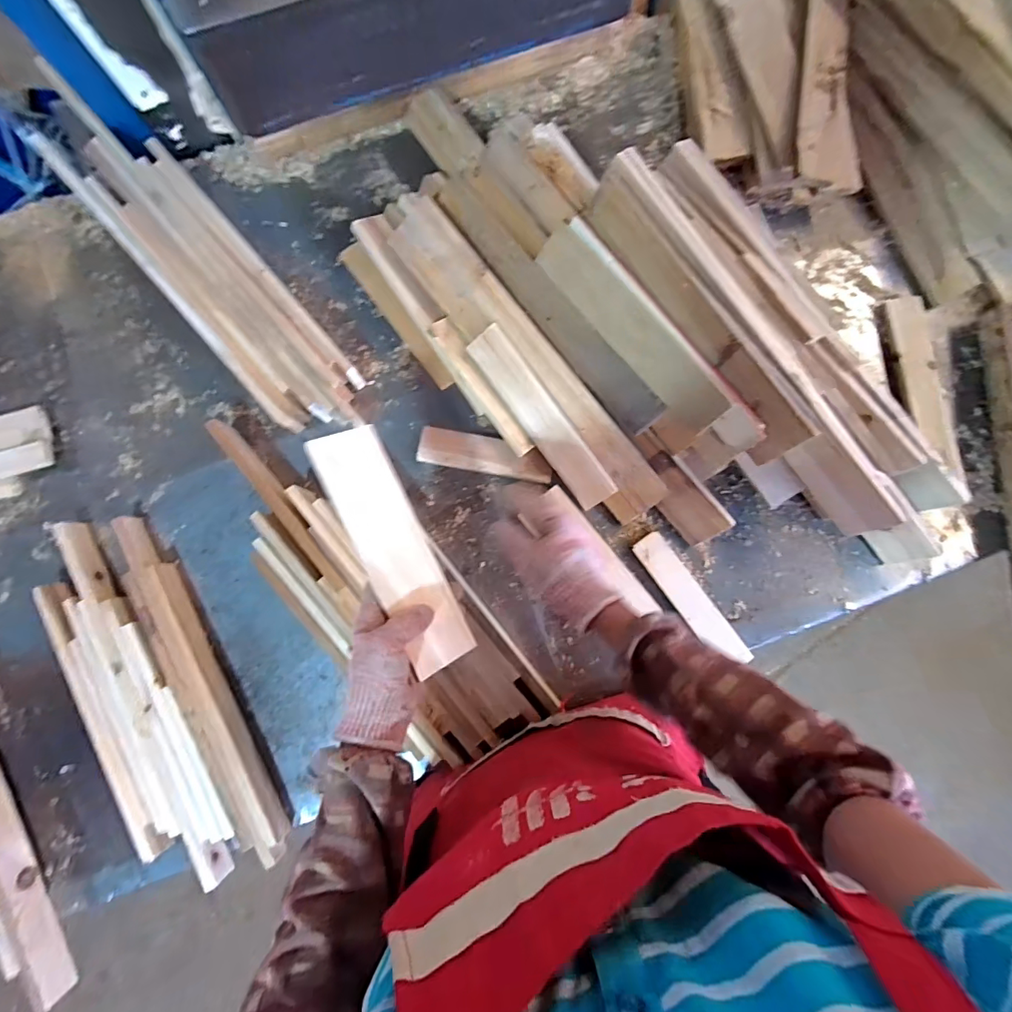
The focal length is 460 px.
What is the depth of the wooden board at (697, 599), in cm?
65.6
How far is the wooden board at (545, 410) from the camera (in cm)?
64.6
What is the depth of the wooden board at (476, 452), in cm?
67.1
